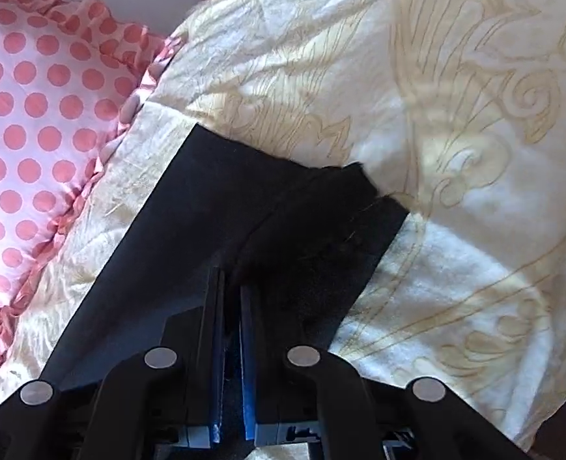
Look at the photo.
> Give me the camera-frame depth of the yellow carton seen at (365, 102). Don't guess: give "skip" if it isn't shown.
skip
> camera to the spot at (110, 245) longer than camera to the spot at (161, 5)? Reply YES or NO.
NO.
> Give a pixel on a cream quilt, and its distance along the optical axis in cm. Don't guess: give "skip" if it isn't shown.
(493, 79), 14 cm
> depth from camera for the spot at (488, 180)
13 cm, roughly.
